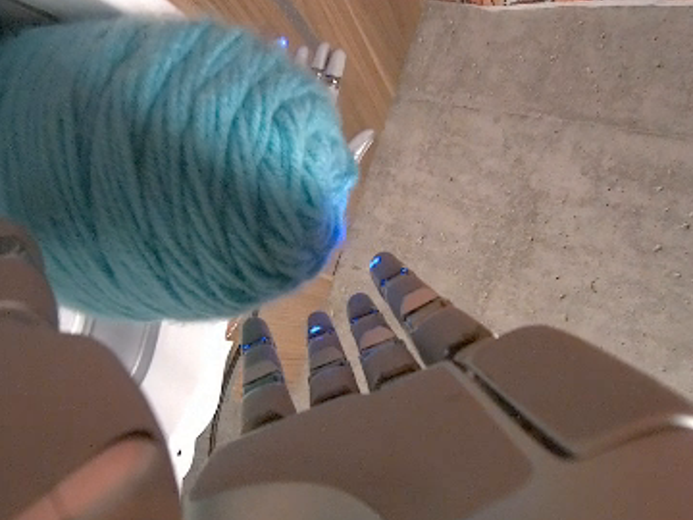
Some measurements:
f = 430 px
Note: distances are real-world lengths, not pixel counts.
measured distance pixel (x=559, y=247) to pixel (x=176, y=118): 682 mm
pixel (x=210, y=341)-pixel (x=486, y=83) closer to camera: pixel (x=210, y=341)
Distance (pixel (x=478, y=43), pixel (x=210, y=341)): 723 mm
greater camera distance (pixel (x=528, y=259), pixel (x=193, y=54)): pixel (x=528, y=259)
